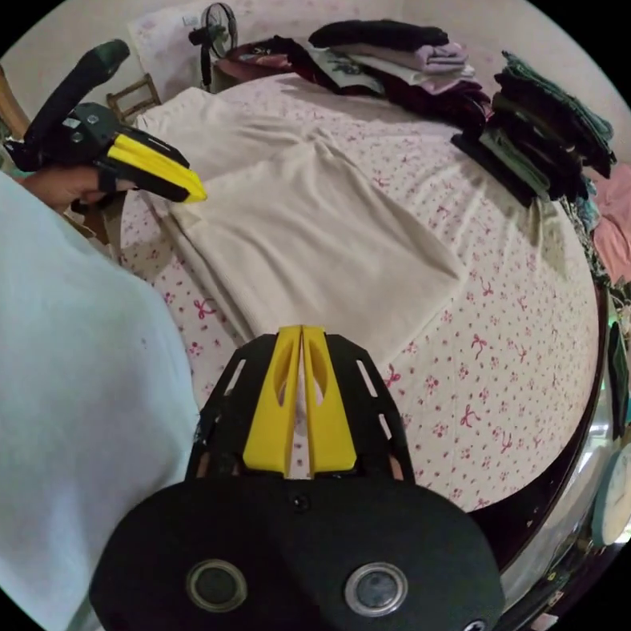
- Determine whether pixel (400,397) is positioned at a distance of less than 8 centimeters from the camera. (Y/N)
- N
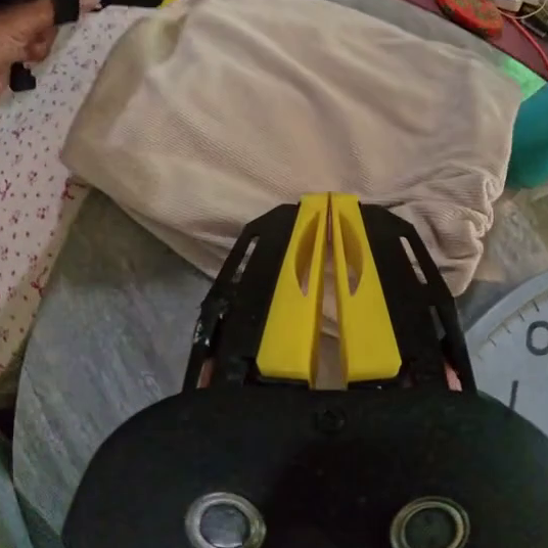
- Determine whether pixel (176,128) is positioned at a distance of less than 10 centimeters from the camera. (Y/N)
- N
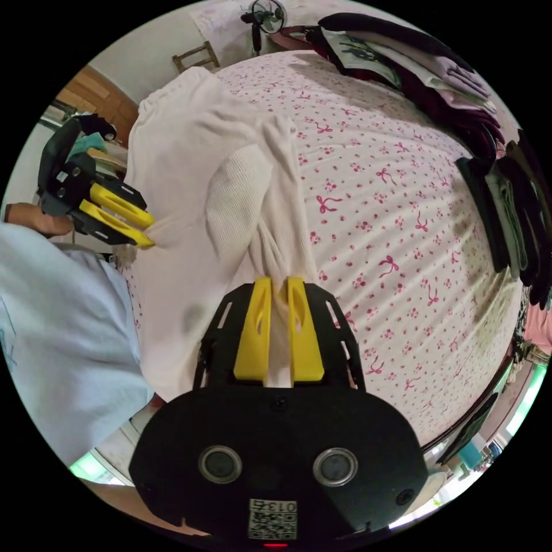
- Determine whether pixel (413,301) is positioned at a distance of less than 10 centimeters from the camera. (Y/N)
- N
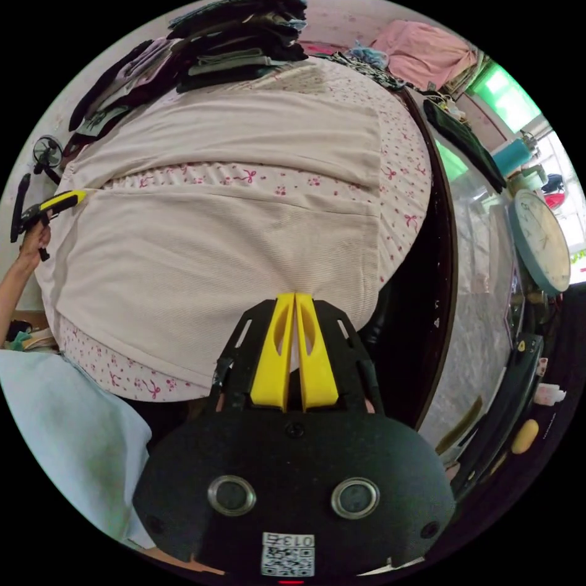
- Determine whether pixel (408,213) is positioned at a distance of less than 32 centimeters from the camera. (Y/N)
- Y
